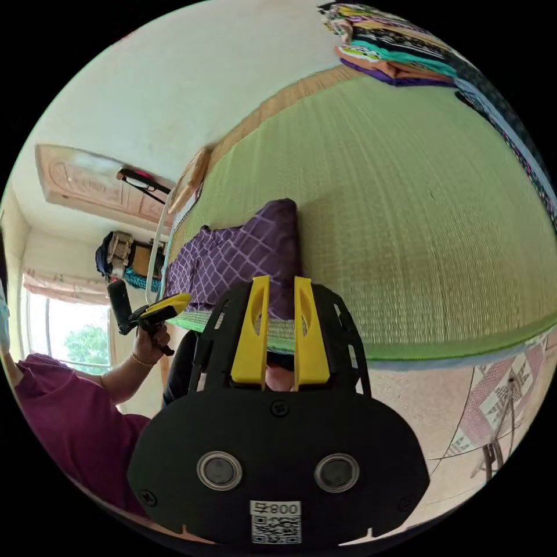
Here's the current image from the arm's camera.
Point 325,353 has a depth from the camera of 7 cm.
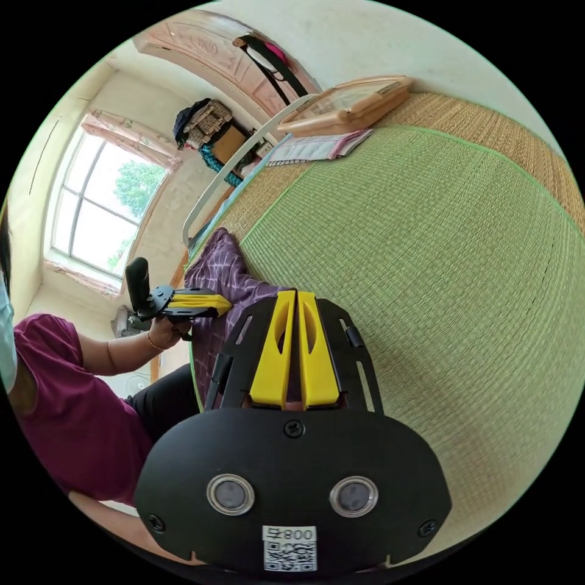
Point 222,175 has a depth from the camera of 67 cm.
